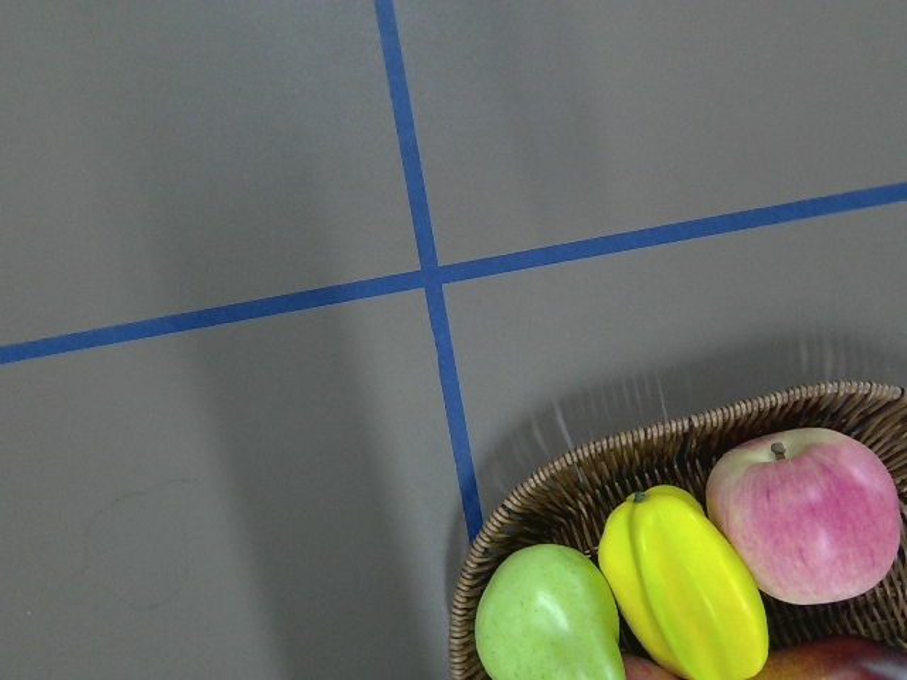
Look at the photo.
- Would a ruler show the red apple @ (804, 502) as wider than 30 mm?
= yes
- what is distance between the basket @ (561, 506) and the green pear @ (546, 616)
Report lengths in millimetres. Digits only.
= 71
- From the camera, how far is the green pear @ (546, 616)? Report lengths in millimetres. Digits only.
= 305
